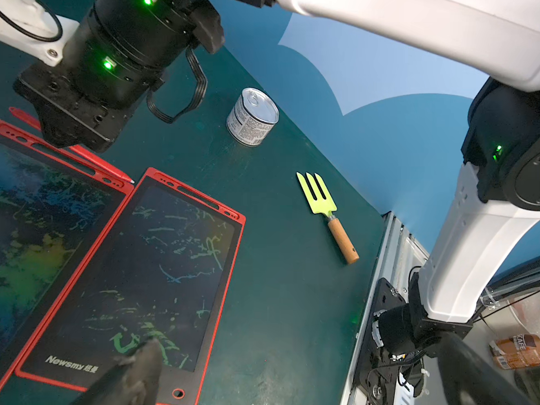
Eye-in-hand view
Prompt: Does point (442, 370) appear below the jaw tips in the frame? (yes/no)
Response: Yes.

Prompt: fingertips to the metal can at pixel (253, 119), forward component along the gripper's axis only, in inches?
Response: Approximately 14.8 in.

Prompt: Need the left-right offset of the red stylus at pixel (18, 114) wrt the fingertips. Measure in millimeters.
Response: 298 mm left.

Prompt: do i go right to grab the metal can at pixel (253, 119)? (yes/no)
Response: No.

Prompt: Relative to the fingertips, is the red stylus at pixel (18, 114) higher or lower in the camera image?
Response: Higher.

